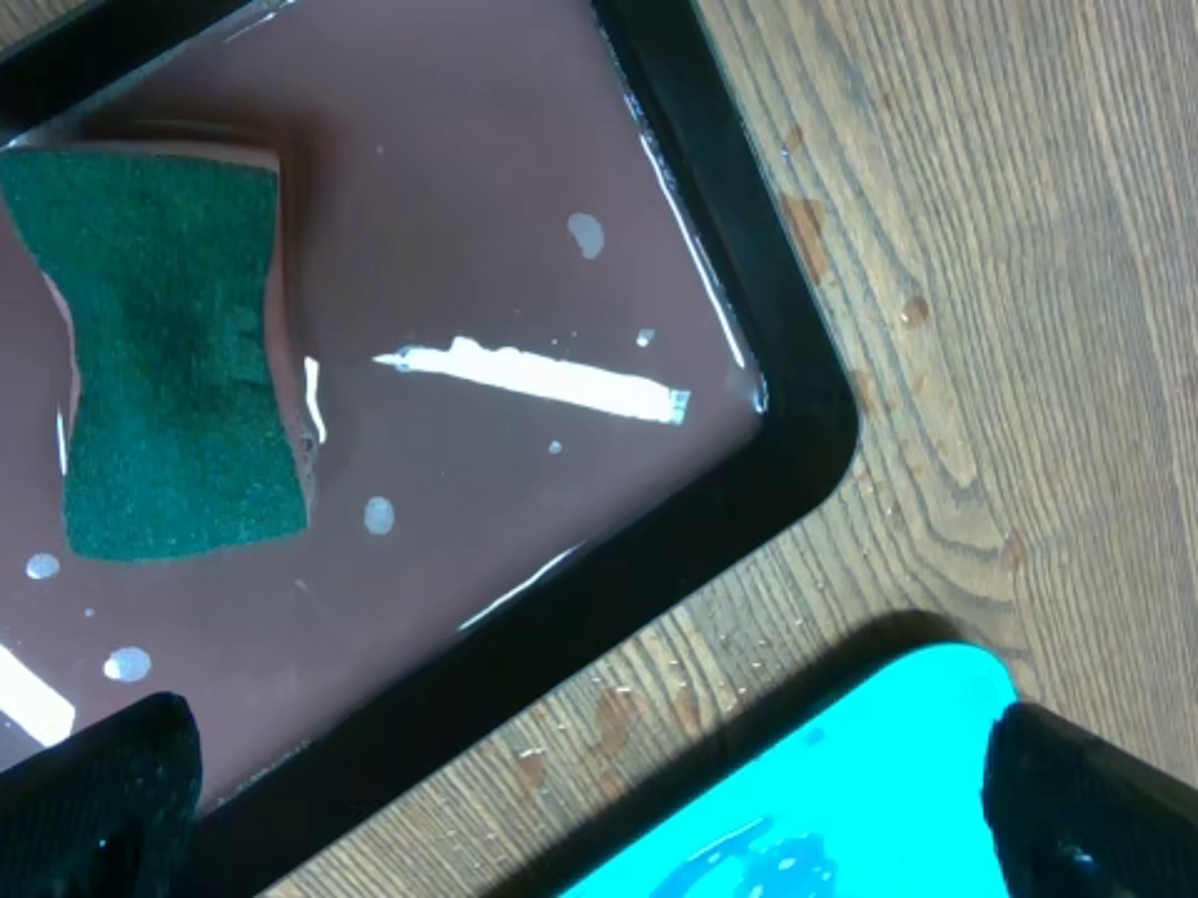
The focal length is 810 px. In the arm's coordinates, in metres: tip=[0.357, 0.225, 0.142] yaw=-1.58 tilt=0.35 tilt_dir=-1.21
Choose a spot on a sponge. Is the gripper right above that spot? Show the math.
Sponge: at (148, 225)
Going straight down, the gripper lands at: (420, 412)
Gap right in the image ~ -0.056 m
Gap up in the image ~ 0.051 m
Image right, in the arm's axes = (cos(yaw), sin(yaw)) = (cos(-1.58), sin(-1.58)) = (-0.009, -1.000)
Image up, in the arm's axes = (-sin(yaw), cos(yaw)) = (1.000, -0.009)
Move = gap right * image right + gap up * image up = -0.056 * (-0.009, -1.000) + 0.051 * (1.000, -0.009) = (0.052, 0.056) m
Goal = tip + move = (0.357, 0.225) + (0.052, 0.056) = (0.409, 0.281) m
Length of the move = sqrt(0.052**2 + 0.056**2) = 0.076 m
Lined up (within 0.02 m)? 0.076 >= 0.02, so no
